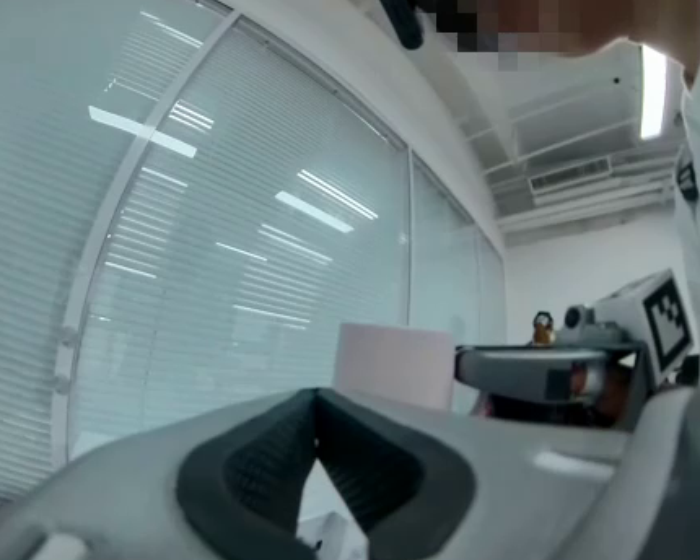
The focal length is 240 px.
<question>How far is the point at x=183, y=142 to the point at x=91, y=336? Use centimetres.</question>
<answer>56.9</answer>
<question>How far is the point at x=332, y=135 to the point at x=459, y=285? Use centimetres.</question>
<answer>141.0</answer>
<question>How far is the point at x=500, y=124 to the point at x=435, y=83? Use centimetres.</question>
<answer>85.2</answer>
